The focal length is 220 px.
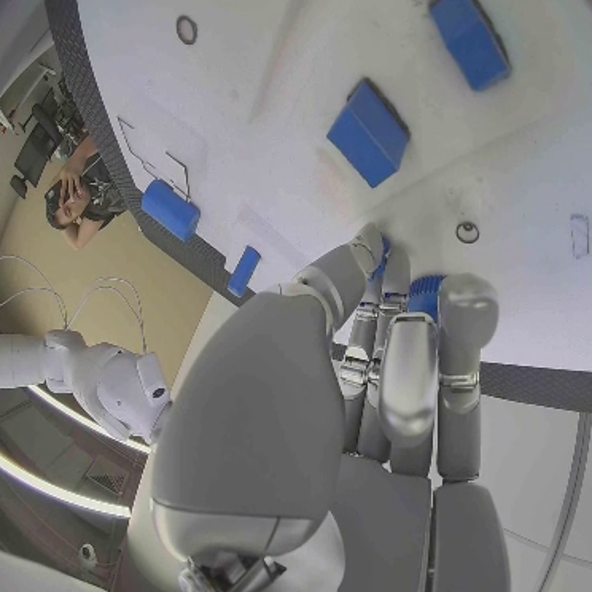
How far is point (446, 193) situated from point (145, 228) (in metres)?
0.656

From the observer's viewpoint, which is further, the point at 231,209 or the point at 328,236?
the point at 231,209

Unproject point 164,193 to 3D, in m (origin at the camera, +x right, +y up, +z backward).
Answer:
(-0.135, 0.087, -0.196)

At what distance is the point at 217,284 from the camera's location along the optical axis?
55.3cm

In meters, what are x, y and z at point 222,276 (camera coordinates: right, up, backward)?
(-0.157, 0.036, -0.449)

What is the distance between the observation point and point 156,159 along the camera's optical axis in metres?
0.138

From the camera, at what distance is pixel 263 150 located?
11.0 cm

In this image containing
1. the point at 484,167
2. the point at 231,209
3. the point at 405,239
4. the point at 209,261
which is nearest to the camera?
the point at 484,167

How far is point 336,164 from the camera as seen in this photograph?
9.2 cm

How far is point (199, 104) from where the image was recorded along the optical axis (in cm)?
10.0

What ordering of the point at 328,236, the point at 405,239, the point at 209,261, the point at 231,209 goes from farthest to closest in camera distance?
the point at 209,261 > the point at 231,209 > the point at 328,236 > the point at 405,239

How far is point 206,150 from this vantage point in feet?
0.433

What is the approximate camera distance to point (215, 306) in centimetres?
180.4

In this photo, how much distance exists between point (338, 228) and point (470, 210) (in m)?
0.075

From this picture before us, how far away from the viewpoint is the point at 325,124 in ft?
0.255

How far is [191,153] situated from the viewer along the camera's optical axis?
12.6 cm

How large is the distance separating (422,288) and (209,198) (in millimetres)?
184

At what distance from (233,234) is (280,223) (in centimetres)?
5.7

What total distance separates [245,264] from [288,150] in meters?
0.103

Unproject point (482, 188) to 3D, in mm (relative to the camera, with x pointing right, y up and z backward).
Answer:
(70, 36, -60)

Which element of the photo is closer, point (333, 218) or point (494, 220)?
point (494, 220)

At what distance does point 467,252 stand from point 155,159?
0.690 ft

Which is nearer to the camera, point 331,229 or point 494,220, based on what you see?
point 494,220
